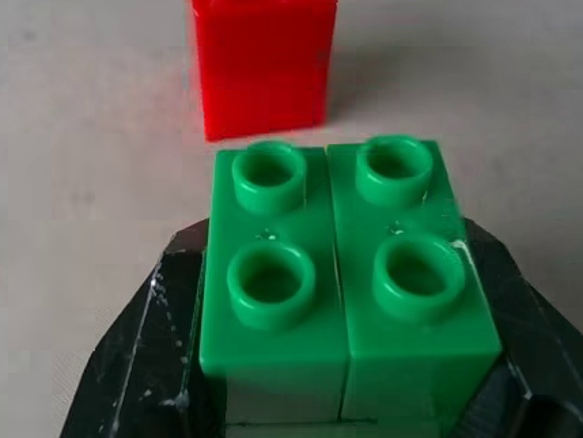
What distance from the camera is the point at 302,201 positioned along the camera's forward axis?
74 millimetres

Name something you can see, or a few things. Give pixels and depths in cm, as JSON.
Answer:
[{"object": "green cube", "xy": [343, 294], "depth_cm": 6.5}, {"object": "red cube", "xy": [260, 30], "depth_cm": 11.8}]

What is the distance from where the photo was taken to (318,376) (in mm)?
63

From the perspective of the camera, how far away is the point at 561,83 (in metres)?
0.159

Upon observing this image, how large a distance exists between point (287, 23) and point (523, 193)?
71mm

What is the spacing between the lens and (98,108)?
151 millimetres

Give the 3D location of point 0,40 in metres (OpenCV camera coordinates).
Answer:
(-0.096, -0.059, 0.170)

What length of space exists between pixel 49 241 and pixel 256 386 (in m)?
0.079

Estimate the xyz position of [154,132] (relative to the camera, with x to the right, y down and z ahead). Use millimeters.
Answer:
(-38, -24, 145)

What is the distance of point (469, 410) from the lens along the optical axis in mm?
69

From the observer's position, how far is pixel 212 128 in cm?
13.8

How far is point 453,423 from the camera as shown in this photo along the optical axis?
0.073m

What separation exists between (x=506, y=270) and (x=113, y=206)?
0.091 meters

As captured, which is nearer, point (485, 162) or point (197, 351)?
point (197, 351)

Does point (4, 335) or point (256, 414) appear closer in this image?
point (256, 414)

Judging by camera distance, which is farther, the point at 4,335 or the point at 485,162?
the point at 485,162

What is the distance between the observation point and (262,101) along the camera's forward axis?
134 mm
